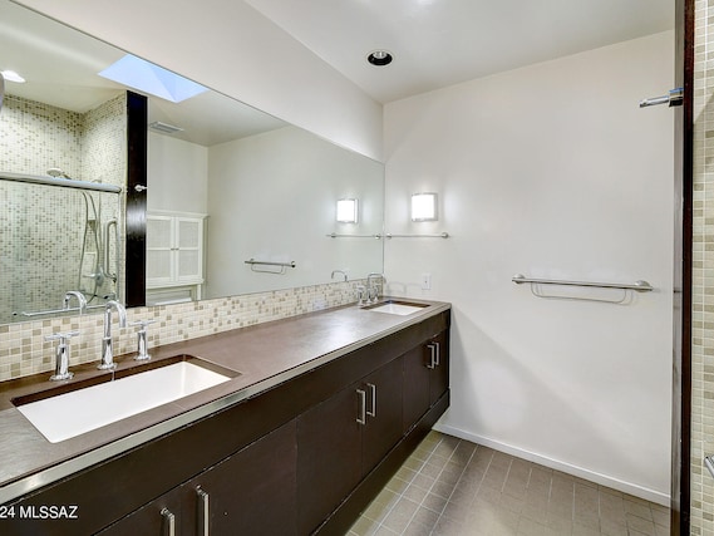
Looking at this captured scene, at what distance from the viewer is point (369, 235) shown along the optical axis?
2.73 m

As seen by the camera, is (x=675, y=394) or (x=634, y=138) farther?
(x=634, y=138)

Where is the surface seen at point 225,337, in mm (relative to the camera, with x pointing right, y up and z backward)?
(-614, -324, -1634)

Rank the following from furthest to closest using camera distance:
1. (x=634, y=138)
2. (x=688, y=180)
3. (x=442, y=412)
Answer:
1. (x=442, y=412)
2. (x=634, y=138)
3. (x=688, y=180)

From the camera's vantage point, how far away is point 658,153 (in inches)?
69.9

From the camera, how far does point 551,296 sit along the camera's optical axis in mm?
2113

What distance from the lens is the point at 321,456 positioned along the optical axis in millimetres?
1317

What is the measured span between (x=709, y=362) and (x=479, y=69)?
209cm

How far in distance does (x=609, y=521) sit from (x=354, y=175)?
2554 millimetres

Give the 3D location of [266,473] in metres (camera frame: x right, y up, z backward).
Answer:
(-0.28, -0.65, -1.10)

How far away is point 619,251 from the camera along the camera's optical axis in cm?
190

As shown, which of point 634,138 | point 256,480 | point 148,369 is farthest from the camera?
point 634,138

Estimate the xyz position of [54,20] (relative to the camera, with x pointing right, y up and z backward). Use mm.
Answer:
(-977, 802, -1153)

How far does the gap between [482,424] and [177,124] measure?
8.44 feet

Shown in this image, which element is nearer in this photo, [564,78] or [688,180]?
[688,180]

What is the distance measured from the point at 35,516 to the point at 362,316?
1.56 m

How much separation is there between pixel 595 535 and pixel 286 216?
2325 millimetres

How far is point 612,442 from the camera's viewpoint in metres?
1.94

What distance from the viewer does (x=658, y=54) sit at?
178 cm

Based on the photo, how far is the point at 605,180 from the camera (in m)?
1.93

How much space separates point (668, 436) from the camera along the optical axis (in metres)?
1.80

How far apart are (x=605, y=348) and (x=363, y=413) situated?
4.93 ft

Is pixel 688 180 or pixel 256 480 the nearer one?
pixel 688 180
